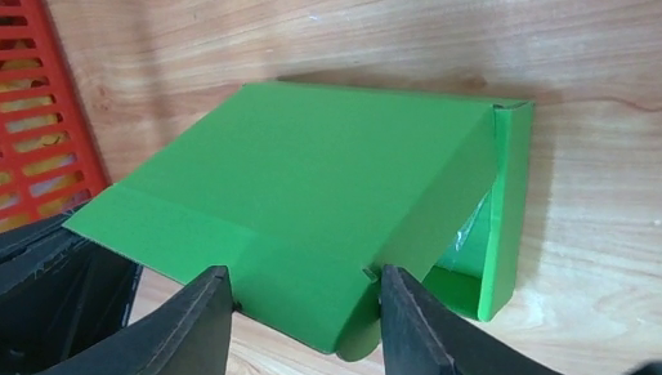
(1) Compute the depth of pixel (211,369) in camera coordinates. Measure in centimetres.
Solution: 11.6 cm
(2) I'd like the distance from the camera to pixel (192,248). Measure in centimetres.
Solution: 16.9 cm
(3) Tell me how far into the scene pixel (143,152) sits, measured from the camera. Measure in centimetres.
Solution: 37.2 cm
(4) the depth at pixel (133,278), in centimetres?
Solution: 22.4 cm
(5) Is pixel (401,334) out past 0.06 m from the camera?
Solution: Yes
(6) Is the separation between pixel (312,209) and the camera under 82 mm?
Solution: No
